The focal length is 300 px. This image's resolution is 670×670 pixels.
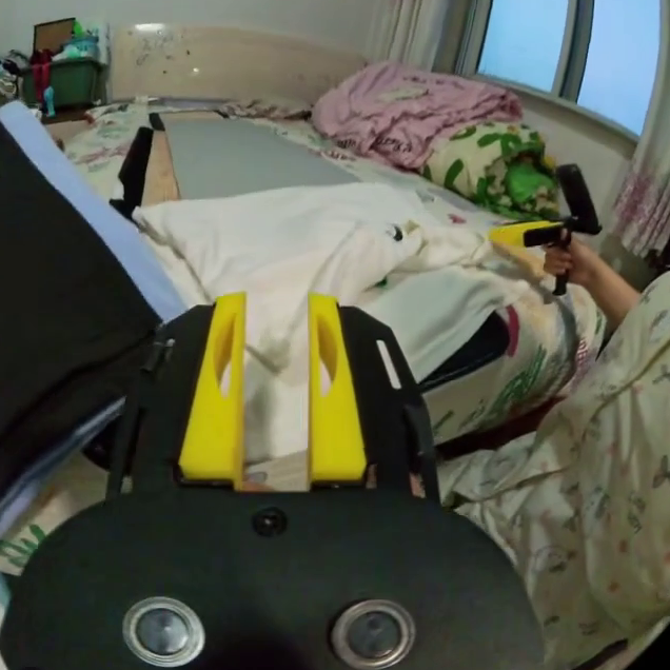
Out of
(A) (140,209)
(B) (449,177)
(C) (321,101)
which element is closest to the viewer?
(A) (140,209)

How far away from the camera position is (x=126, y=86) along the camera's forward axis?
4.698ft

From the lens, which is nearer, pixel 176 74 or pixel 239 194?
pixel 239 194

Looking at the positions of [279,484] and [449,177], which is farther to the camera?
[449,177]

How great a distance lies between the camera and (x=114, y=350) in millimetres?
134

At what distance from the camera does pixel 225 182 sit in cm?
58.0

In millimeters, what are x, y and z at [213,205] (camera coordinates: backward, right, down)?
(-481, -222, -239)

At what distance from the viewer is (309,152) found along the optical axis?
1.01 m

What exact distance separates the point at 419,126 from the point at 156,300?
143.8 centimetres

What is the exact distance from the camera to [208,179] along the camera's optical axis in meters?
0.58

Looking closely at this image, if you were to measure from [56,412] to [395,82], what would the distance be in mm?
2078

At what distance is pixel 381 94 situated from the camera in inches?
52.75

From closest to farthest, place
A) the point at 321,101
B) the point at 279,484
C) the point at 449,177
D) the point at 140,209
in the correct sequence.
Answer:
the point at 279,484
the point at 140,209
the point at 449,177
the point at 321,101

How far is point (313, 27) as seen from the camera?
1786mm

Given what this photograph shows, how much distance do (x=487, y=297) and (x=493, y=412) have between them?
0.791 feet

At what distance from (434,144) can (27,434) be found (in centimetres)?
152.1

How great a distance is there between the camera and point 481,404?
1.615 ft

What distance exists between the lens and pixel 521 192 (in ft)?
3.76

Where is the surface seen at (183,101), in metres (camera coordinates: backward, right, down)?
(-1.739, -1.200, -1.947)

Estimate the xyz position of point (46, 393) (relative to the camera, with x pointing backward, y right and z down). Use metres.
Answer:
(-0.085, -0.119, 0.031)

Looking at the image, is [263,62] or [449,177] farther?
[263,62]

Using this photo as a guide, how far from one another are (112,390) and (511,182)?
156.5cm

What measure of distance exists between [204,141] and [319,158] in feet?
1.46
